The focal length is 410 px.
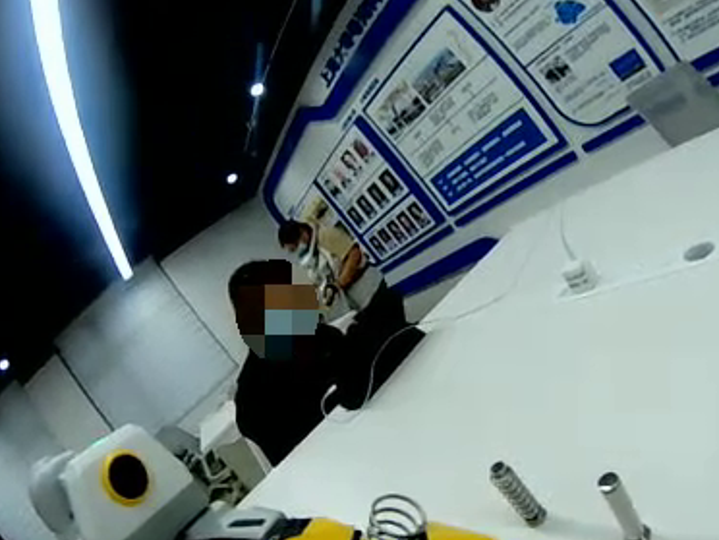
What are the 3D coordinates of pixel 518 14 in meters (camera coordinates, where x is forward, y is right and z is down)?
(1.766, 0.805, -1.427)

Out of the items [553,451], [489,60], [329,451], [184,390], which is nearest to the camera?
[553,451]

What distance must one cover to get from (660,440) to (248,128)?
4471 millimetres

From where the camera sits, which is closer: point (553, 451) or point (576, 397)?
point (553, 451)

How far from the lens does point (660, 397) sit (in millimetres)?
230

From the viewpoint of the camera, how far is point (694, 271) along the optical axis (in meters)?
0.321

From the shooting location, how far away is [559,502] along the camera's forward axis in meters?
0.220

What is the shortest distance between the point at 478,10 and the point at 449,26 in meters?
0.229

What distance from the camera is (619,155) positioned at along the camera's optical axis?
1.862 m

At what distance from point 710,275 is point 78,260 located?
15.568ft

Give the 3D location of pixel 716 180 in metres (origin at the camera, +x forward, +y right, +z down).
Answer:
(0.438, 0.538, -0.168)

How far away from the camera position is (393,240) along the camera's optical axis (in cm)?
380.7

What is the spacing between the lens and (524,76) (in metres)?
1.988

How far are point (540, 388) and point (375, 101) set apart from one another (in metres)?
2.889

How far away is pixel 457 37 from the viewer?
6.954ft

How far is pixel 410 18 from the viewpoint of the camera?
2237 mm

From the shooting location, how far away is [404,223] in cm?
353.6

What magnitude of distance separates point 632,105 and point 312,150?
313.3 cm

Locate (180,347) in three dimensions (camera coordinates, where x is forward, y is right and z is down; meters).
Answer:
(4.326, -2.084, 0.826)

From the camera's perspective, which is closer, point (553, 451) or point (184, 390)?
point (553, 451)

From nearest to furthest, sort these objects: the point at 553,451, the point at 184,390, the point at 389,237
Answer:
the point at 553,451, the point at 389,237, the point at 184,390

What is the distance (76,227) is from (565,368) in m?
4.142

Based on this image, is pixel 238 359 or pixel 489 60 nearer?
pixel 489 60
